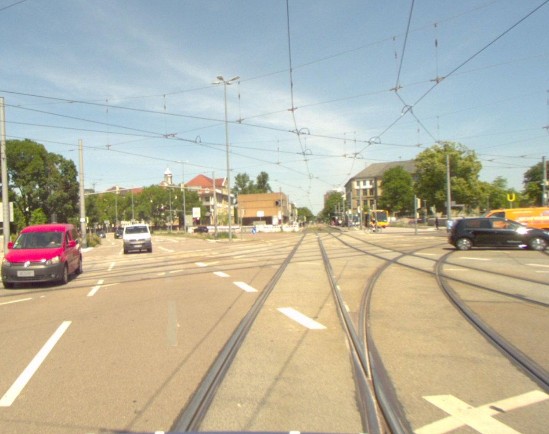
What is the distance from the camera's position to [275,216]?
243ft

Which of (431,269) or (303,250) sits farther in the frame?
(303,250)

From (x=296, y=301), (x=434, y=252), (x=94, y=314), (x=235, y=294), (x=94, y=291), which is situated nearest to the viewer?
(x=94, y=314)

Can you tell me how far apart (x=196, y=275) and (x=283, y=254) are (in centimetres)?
788

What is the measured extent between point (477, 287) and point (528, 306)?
1.85 meters

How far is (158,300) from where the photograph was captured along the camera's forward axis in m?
8.16

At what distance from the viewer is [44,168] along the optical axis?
6502cm

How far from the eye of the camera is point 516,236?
2042 centimetres

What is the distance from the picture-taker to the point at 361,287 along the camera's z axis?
10.4 metres

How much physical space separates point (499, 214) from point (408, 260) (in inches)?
608

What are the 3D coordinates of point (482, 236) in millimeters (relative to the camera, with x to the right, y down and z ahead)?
(8482, 900, 20770)

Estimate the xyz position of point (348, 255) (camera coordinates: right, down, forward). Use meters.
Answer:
(2.84, 1.70, 18.93)

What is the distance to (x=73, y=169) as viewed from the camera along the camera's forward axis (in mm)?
69997

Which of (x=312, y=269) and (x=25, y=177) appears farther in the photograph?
(x=25, y=177)

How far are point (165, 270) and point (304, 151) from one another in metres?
11.4

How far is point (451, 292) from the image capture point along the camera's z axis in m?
10.1

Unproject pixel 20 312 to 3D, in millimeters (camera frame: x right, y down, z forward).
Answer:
(-5095, 1939, 6975)

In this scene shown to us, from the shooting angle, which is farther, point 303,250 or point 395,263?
point 303,250

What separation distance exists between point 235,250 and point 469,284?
571 inches

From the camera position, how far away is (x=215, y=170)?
42998 mm

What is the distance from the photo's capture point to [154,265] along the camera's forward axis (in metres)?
16.3

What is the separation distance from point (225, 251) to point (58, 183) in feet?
186

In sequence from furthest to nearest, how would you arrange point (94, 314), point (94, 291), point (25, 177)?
1. point (25, 177)
2. point (94, 291)
3. point (94, 314)
